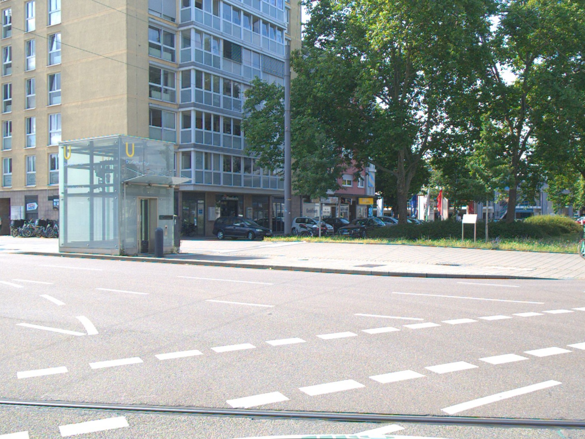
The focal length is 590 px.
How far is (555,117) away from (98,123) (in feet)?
96.1

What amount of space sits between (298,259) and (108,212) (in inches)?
310

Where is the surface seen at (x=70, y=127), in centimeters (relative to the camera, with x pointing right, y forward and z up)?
(-1574, 4258, 623)

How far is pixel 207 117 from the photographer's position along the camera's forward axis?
4369cm

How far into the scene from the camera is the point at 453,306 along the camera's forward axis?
970 centimetres

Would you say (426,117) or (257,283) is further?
(426,117)

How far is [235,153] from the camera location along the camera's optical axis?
45.6 m

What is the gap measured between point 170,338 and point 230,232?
3297 centimetres

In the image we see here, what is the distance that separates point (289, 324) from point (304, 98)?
31350mm

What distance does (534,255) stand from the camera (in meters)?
21.9

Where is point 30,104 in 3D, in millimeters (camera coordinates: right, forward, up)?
(-19814, 45519, 8280)

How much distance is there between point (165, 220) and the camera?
79.7 feet

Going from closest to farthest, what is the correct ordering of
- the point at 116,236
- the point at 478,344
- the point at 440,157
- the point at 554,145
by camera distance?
the point at 478,344 → the point at 116,236 → the point at 554,145 → the point at 440,157

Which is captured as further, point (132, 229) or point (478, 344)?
point (132, 229)

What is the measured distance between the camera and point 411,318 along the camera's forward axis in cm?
856

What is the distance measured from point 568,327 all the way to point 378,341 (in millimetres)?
2693

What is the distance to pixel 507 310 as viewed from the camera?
9.10 m

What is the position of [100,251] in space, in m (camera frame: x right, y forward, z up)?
(-7.43, 23.22, -1.18)

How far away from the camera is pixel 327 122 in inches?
1641

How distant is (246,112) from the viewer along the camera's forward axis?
1555 inches

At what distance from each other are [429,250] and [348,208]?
40.6 meters

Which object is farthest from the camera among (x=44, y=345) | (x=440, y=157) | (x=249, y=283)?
(x=440, y=157)
